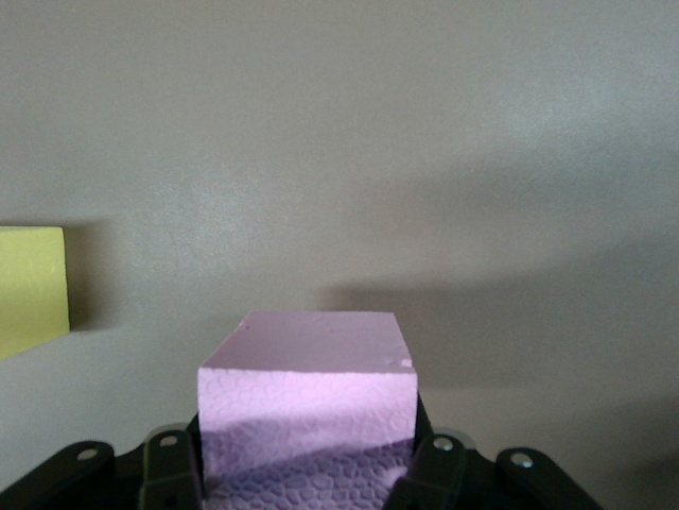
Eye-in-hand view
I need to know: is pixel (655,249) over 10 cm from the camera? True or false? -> true
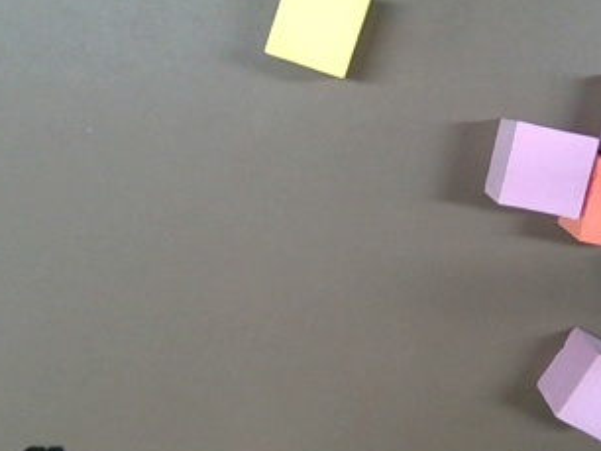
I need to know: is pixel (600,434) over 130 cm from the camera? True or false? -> false
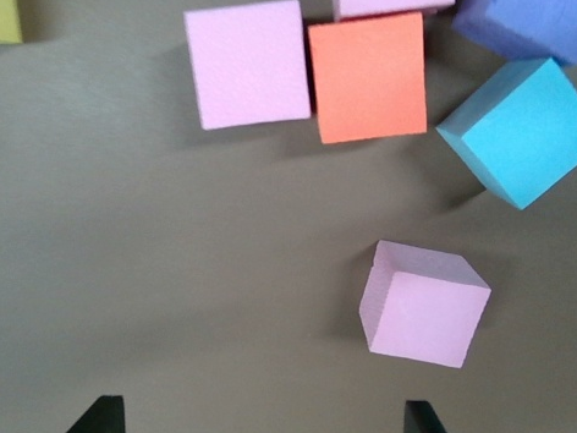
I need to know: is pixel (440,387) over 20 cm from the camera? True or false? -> true
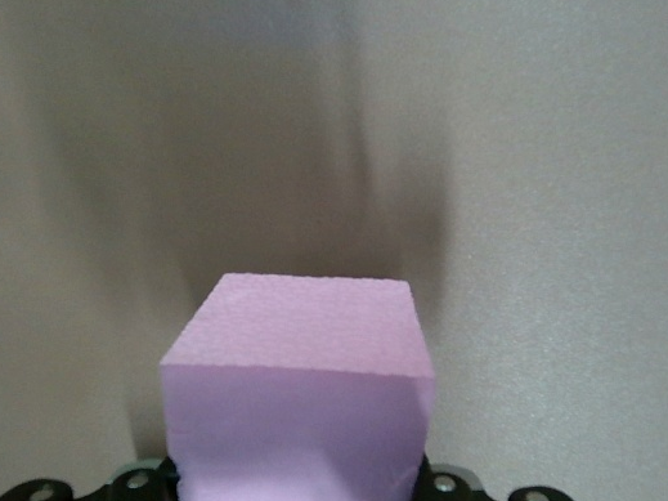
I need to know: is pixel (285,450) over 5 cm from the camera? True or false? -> true
